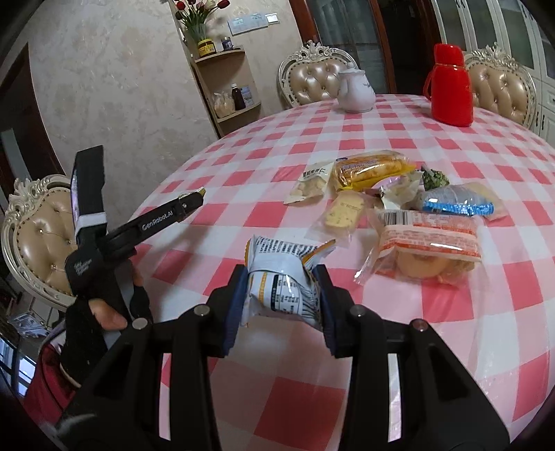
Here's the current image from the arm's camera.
Question: Taking depth into account, what's the distance between the point at (247, 201) and the point at (444, 327)?
Answer: ~0.312 meters

Question: Along the viewing direction, how far away is the point at (400, 359)?
Answer: ~0.061 meters

Question: quick check: the point at (409, 163) or the point at (247, 201) closer to cam?
Answer: the point at (409, 163)

